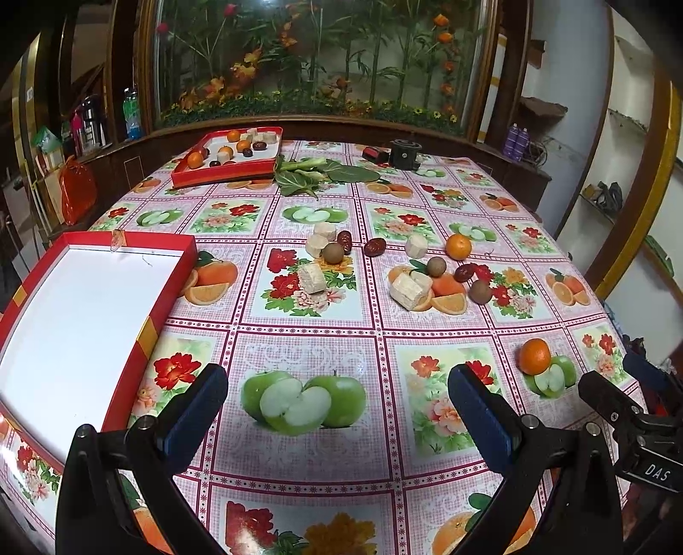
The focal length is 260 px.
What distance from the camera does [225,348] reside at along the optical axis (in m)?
0.189

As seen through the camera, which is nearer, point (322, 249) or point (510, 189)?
point (322, 249)

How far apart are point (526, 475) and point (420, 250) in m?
0.264

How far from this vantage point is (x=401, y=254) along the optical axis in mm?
296

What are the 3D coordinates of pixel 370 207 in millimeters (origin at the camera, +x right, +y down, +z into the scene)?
(46, -118, 368)

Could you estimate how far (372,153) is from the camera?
52.6 centimetres

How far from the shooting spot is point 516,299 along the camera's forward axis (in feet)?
0.862

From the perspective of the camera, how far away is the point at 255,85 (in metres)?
0.950

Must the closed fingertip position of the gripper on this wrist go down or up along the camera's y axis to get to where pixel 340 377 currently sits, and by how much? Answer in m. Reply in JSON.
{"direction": "down", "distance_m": 0.029}

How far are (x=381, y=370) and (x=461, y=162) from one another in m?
0.639

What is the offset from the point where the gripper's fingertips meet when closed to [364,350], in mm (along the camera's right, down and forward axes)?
(20, 13, 71)

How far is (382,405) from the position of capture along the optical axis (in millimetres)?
170

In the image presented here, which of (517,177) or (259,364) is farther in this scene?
(517,177)

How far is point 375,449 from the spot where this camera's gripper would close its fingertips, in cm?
7.5

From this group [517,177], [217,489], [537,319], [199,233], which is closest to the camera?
[217,489]

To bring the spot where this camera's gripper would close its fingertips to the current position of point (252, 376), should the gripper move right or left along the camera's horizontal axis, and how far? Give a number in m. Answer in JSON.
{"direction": "left", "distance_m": 0.061}

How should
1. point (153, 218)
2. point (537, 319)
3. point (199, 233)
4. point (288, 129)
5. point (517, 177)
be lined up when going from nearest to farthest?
point (537, 319) → point (199, 233) → point (153, 218) → point (288, 129) → point (517, 177)

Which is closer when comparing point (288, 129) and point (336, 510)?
point (336, 510)

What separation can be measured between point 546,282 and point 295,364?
1.121ft

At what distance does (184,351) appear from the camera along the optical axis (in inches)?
7.12

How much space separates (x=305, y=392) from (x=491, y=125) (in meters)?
1.763

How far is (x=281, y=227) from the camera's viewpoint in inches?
12.21

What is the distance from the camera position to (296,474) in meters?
0.130

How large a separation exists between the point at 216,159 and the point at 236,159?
5.2 centimetres

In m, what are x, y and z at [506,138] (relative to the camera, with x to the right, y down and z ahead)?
(0.969, -0.870, 1.105)

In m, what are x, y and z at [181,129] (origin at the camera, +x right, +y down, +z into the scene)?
(-0.778, -0.792, 0.956)

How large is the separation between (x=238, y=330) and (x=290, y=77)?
1312 millimetres
